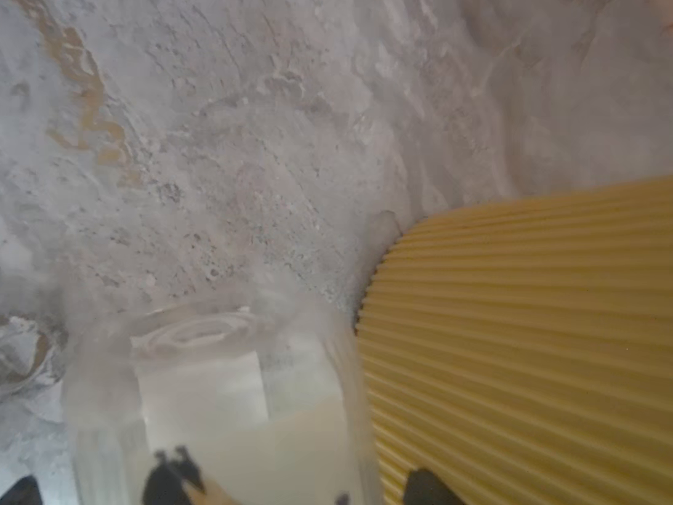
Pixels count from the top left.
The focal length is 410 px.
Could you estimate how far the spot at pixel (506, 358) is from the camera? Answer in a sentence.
From the lens, the spot at pixel (506, 358) is about 0.117 metres away.
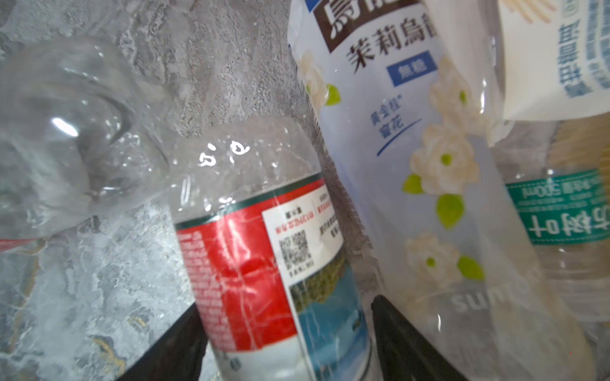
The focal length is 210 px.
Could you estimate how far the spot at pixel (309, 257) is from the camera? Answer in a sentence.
From the lens, the spot at pixel (309, 257) is about 0.063 metres away.
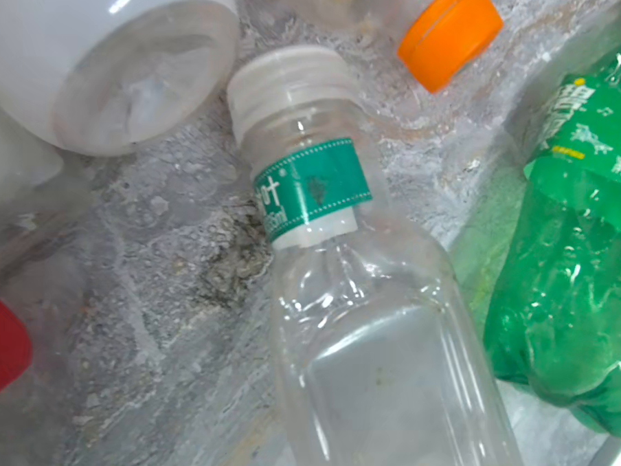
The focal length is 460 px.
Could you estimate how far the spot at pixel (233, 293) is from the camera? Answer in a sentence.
From the lens, the spot at pixel (233, 293) is about 0.173 metres away.
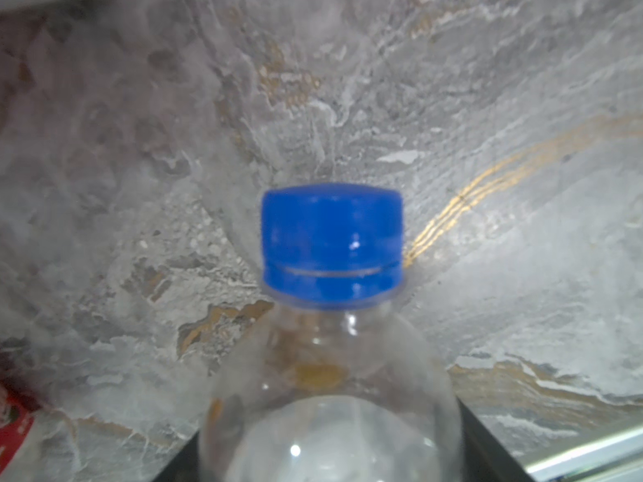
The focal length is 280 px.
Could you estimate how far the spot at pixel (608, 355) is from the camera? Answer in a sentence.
From the lens, the spot at pixel (608, 355) is about 0.094 metres away.
